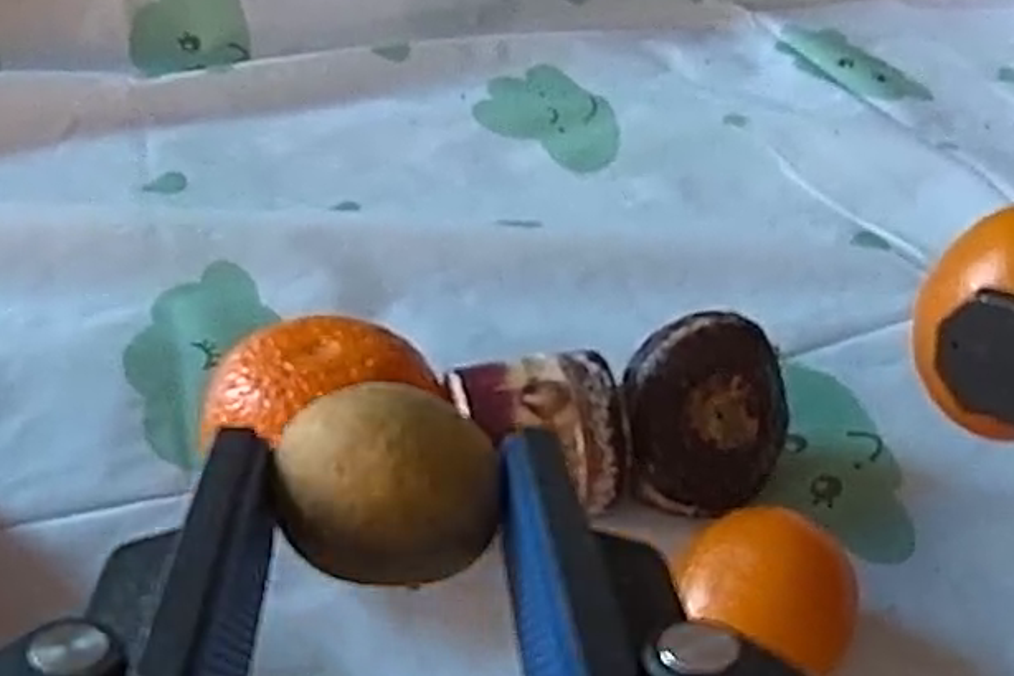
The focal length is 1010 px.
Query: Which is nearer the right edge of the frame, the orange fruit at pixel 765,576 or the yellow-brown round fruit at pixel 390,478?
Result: the orange fruit
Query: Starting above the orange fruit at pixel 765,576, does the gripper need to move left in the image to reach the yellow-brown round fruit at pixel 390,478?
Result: yes
